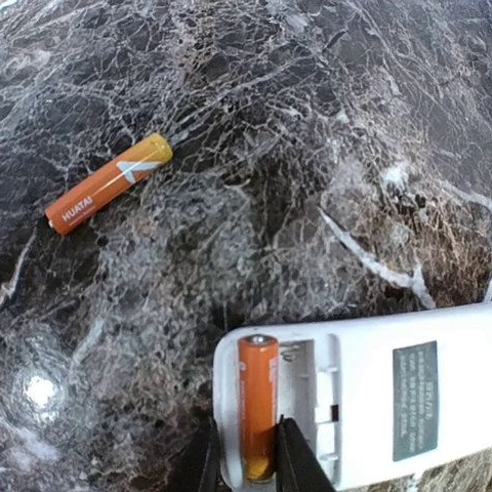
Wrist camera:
Prompt: Distance from the end of the fingers to the battery at [99, 189], please. A rough figure will do.
Response: 8 centimetres.

